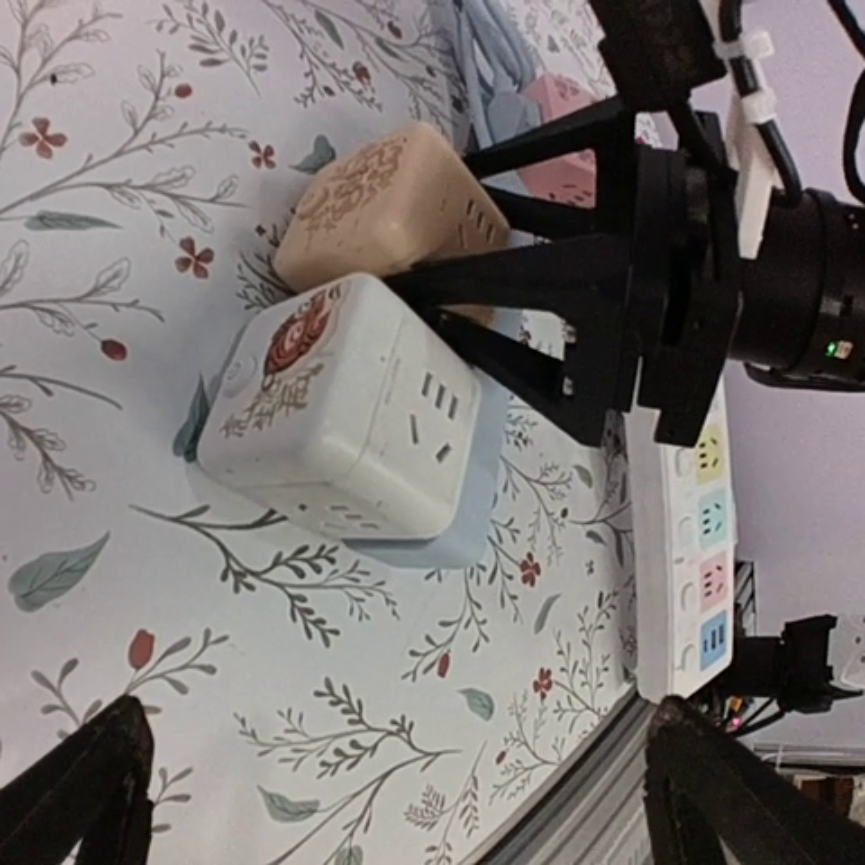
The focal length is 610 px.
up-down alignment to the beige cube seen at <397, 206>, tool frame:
up: 7.2 cm
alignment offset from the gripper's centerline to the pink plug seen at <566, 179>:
right: 8.6 cm, up: 7.9 cm
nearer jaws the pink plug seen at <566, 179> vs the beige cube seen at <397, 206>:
beige cube
